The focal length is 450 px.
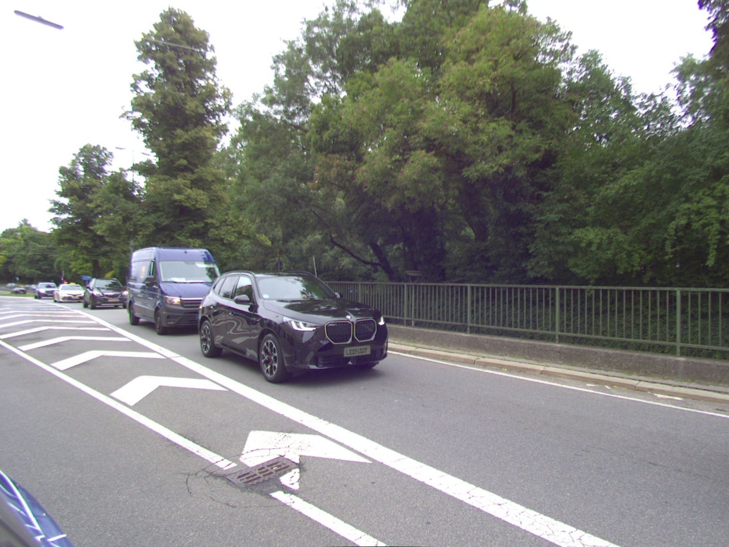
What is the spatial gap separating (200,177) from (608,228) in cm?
2806

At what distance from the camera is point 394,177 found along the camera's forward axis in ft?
45.4

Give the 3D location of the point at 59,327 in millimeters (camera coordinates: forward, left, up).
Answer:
(16018, 10464, -1795)

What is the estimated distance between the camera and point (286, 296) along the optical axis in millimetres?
8901

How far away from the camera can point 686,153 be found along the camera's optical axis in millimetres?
10240

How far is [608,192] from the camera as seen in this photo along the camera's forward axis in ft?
38.3

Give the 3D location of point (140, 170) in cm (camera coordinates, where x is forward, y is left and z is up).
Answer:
(3432, 1656, 745)

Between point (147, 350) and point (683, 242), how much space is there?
1341 centimetres

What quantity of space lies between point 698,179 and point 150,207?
3310 cm

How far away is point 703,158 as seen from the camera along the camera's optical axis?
10.0 m

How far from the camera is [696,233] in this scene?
1047 centimetres

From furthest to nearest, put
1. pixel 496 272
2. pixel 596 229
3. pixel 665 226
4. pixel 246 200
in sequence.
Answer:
pixel 246 200, pixel 496 272, pixel 596 229, pixel 665 226

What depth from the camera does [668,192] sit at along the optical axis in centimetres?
1083

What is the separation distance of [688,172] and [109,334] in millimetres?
16813

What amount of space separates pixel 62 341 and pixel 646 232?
50.2 ft

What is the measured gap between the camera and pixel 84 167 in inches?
1983

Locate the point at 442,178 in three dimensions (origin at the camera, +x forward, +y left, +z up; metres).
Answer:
(11.96, -2.08, 2.43)

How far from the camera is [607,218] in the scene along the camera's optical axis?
40.4 feet

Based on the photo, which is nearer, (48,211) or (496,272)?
(496,272)

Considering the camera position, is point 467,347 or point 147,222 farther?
point 147,222

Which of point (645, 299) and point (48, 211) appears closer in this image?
point (645, 299)

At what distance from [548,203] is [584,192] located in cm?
173

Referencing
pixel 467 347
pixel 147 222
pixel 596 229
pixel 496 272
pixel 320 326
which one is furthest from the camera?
pixel 147 222
